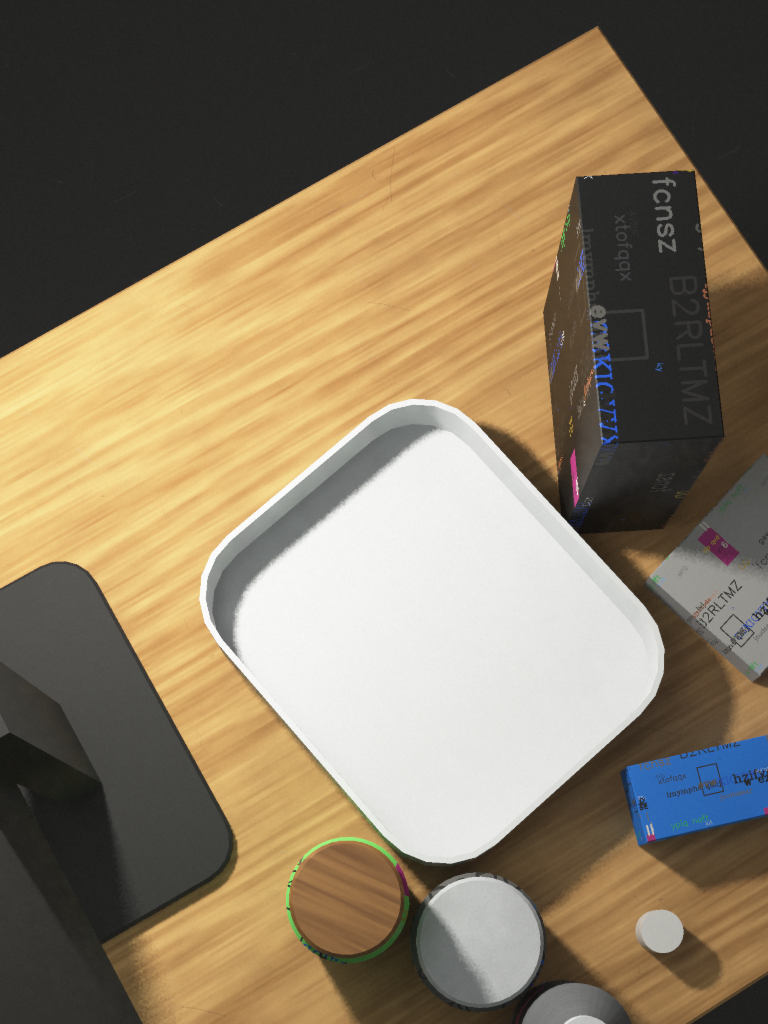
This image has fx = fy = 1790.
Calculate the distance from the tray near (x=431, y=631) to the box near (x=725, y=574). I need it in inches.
7.2 inches
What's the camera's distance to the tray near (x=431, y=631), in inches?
43.6 inches
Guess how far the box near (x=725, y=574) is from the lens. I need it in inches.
42.9 inches
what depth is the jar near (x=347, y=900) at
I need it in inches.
36.4 inches
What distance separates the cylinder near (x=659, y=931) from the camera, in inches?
41.1 inches
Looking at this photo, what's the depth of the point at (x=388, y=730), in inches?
43.0 inches
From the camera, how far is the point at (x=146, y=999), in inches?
41.7 inches
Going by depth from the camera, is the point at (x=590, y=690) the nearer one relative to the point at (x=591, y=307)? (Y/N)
N
